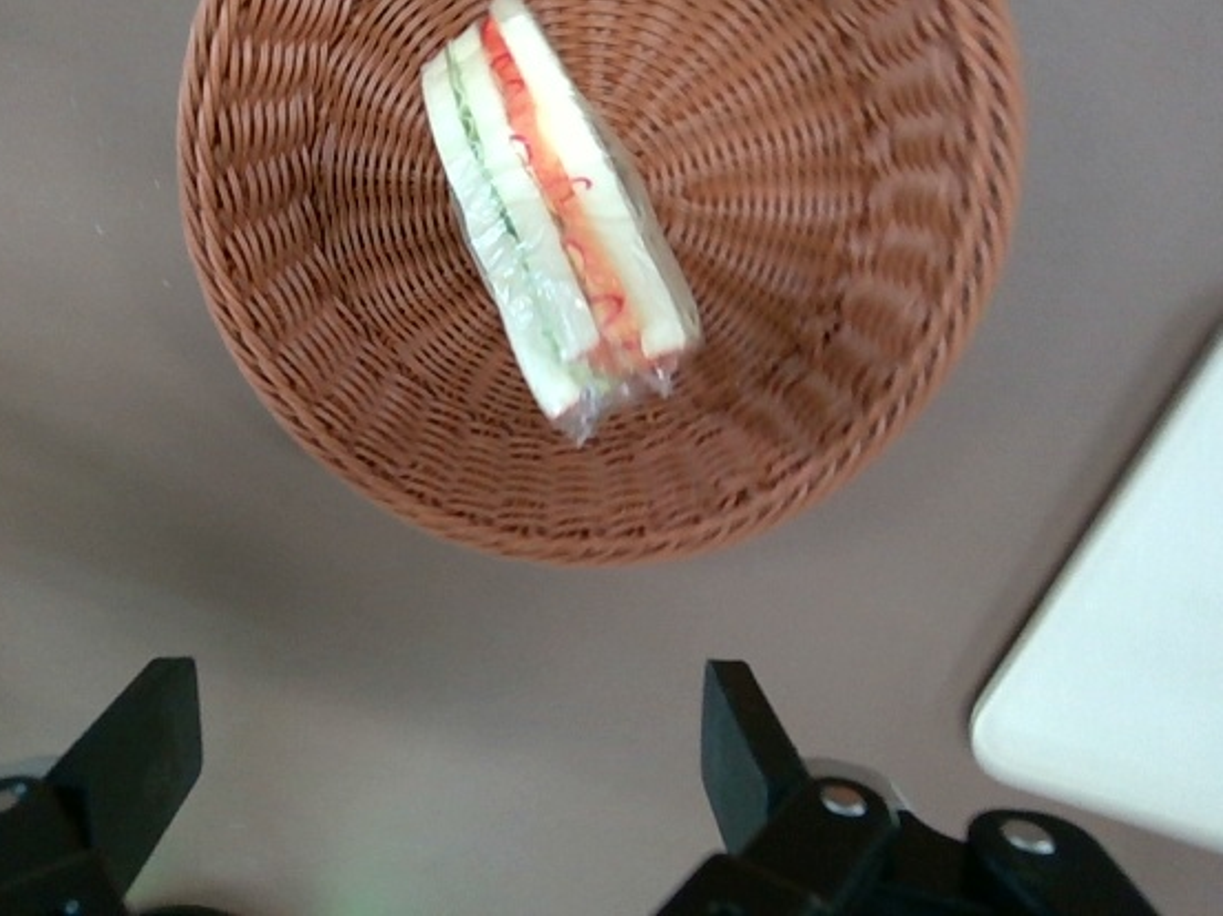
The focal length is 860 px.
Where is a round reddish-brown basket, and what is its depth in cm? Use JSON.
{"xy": [317, 363], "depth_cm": 35.3}
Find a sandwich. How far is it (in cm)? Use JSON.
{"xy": [560, 220], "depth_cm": 25.8}
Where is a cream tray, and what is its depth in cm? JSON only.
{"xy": [1137, 675], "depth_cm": 40.6}
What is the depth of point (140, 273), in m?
0.382
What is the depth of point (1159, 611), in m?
0.393
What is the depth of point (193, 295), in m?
0.384
